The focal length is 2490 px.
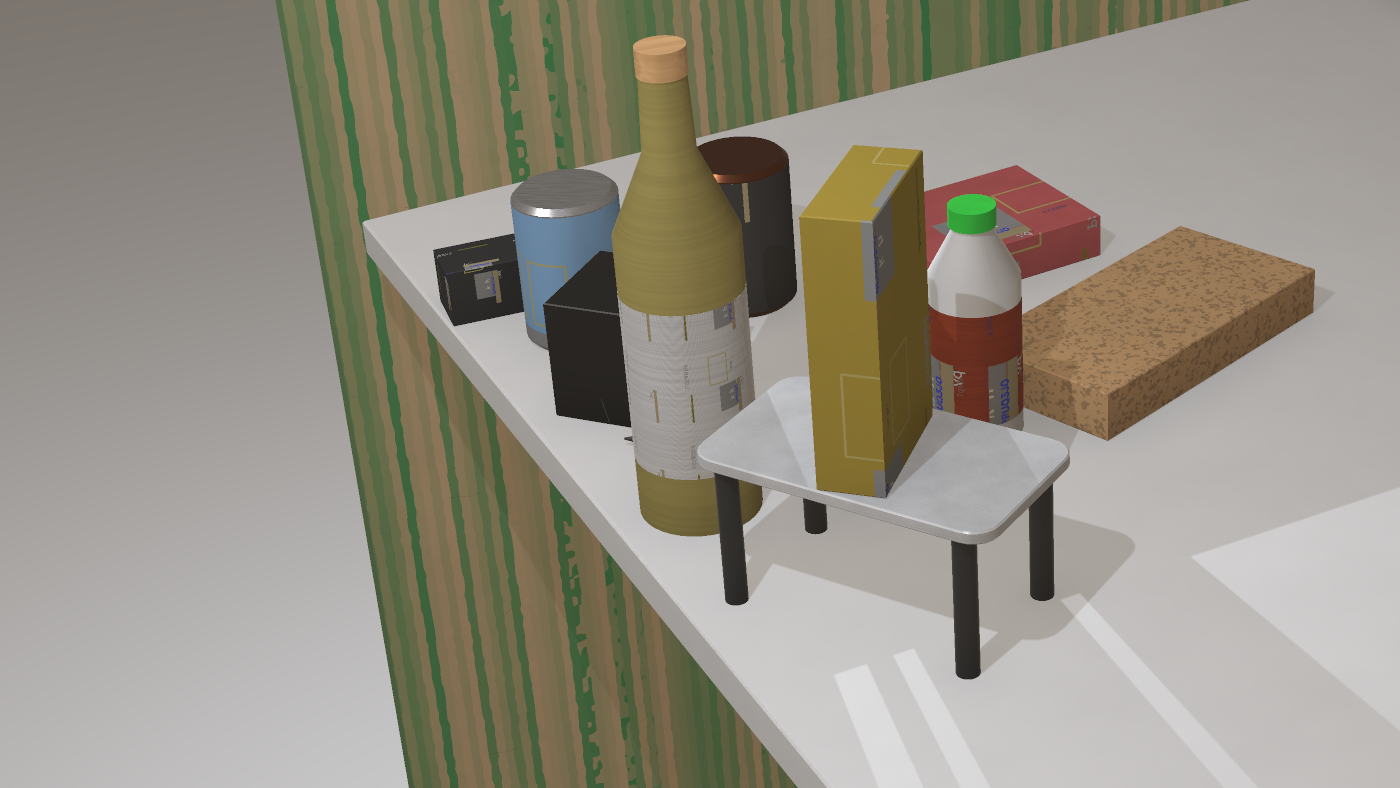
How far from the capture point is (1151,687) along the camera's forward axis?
52.53 inches

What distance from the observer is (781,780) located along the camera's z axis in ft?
8.268

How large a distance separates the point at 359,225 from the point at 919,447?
2.670ft

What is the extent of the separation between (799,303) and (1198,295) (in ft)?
0.927

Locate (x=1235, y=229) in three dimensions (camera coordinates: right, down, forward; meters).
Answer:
(0.389, -0.120, 1.810)

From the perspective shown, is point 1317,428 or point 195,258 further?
point 195,258

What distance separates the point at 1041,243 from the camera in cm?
176.0

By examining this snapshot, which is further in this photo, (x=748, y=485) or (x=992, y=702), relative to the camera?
(x=748, y=485)

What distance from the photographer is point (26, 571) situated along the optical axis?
127.36 inches

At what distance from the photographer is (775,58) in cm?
216.3

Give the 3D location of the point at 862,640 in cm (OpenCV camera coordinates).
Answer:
(9.1, 13.8, 139.4)

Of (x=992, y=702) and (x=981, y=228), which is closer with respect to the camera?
(x=992, y=702)

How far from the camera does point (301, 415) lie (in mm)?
3546

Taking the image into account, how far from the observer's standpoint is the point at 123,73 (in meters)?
4.803

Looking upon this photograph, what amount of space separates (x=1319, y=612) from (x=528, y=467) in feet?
3.246

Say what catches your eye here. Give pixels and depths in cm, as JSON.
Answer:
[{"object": "bottle", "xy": [976, 318], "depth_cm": 152.2}]

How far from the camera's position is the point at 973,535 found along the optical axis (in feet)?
4.268

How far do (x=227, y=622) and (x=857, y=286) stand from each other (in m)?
1.964
